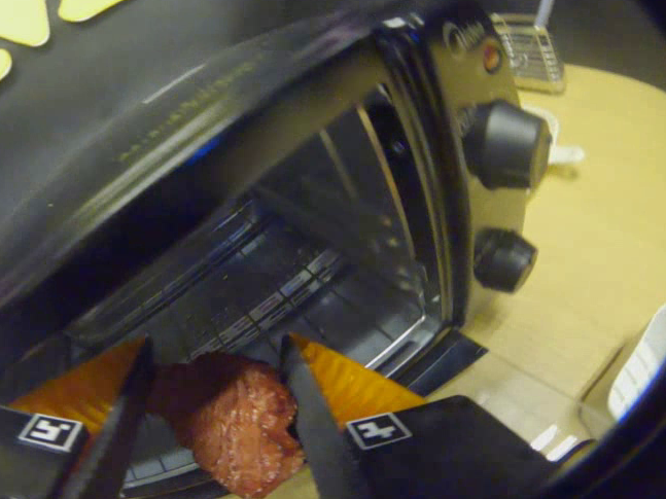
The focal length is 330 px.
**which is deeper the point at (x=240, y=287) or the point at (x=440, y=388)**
The point at (x=240, y=287)

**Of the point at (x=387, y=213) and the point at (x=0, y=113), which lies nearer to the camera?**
The point at (x=387, y=213)

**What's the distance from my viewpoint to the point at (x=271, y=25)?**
396 millimeters

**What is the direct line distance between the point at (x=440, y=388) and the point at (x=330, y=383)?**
99 millimeters

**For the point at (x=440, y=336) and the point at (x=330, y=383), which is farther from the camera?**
The point at (x=440, y=336)

